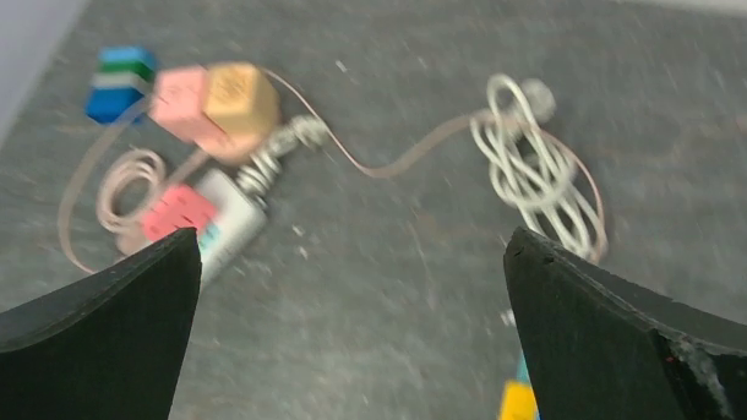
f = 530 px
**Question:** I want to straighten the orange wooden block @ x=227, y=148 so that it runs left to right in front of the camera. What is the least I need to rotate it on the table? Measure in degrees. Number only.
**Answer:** 1

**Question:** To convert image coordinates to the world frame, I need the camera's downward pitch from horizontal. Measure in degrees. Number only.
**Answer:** 67

